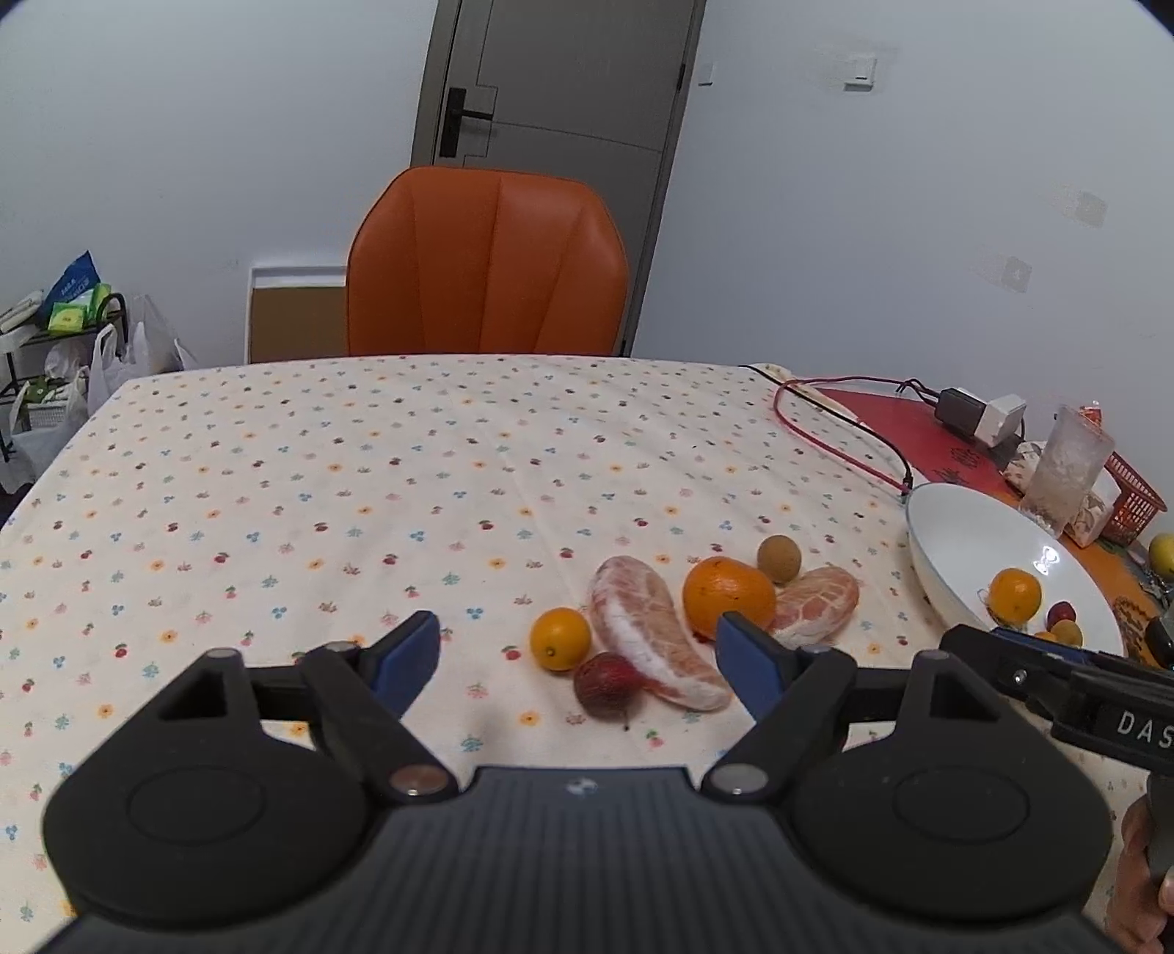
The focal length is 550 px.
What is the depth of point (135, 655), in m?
0.169
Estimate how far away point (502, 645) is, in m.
0.226
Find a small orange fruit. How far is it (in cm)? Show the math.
Pixel: (719, 584)
Edge pixels: (683, 604), (773, 585)
Apparent size = √((773 - 683)² + (604 - 585)²) = 92 px
Real size ≈ 4.2 cm
Depth = focal length · real size / apparent size = 550 · 4.2 / 92 = 25.1 cm
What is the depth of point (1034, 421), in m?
0.688
